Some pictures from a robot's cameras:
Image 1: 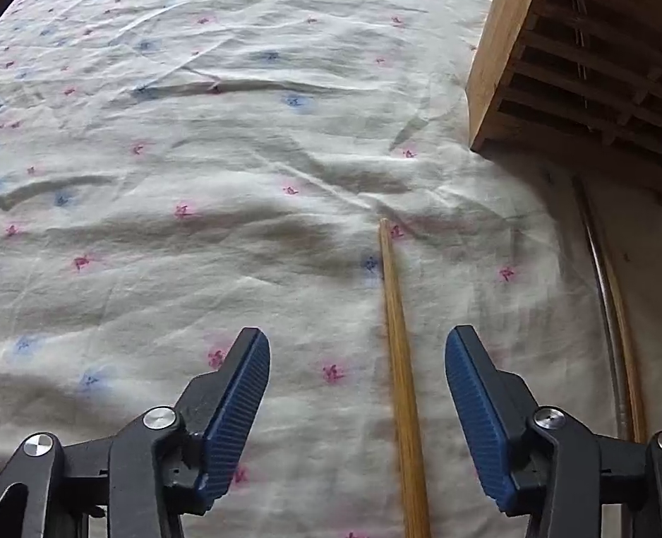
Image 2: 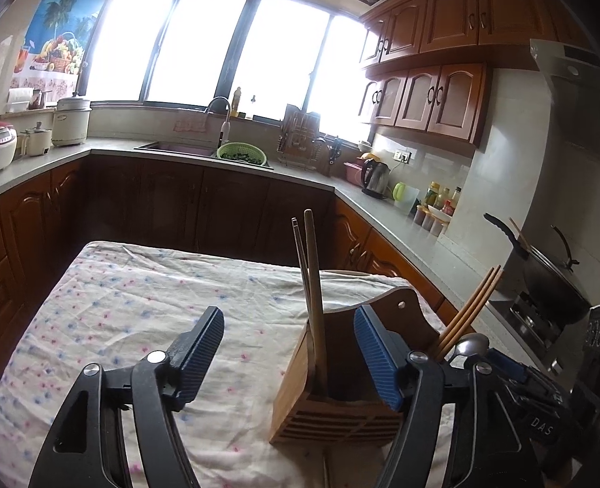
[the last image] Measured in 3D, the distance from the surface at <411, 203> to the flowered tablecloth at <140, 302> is 1.33 m.
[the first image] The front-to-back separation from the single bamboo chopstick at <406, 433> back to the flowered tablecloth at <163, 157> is 0.05 m.
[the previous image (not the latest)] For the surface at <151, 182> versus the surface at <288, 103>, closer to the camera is the surface at <151, 182>.
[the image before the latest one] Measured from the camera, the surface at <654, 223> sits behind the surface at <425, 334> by 0.04 m.
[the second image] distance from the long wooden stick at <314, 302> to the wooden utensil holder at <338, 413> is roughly 0.09 m
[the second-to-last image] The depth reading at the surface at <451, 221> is 0.18 m.
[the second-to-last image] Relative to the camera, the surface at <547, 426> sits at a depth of 0.08 m.
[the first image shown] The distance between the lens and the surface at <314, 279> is 0.16 m.
